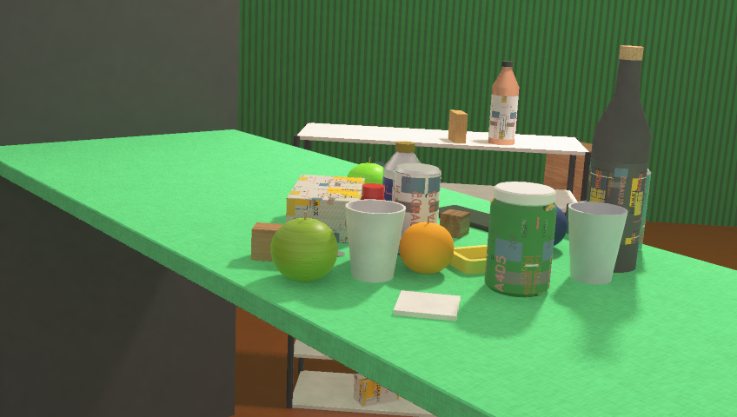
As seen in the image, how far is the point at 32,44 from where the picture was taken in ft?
6.339

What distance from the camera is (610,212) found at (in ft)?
4.012

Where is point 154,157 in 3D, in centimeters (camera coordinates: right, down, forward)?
(-44.0, -10.4, 188.8)

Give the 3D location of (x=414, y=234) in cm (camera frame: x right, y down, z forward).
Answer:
(5.9, 3.3, 118.1)

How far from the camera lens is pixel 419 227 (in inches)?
46.76

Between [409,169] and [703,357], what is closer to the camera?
[703,357]

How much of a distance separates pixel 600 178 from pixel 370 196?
0.309 m

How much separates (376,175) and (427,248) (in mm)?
378

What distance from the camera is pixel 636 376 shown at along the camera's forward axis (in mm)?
910

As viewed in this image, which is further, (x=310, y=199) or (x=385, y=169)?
(x=385, y=169)

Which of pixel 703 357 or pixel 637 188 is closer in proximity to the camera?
pixel 703 357

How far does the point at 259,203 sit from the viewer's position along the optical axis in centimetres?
154.1

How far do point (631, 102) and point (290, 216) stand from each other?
1.625 feet

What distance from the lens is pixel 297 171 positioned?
1816 mm

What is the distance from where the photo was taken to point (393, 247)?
1.154 m

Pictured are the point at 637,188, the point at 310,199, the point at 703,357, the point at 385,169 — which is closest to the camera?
the point at 703,357

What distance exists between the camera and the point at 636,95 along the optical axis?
121.8 centimetres

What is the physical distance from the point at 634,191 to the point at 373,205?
34.9 centimetres

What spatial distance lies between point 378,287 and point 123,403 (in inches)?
52.23

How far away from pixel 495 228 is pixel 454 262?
0.422ft

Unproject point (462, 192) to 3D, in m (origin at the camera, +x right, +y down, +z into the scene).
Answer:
(0.255, -0.043, 2.488)

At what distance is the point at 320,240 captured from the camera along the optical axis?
3.669 ft

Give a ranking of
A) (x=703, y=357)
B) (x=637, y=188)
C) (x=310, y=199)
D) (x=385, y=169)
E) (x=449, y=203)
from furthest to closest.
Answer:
(x=449, y=203)
(x=385, y=169)
(x=310, y=199)
(x=637, y=188)
(x=703, y=357)
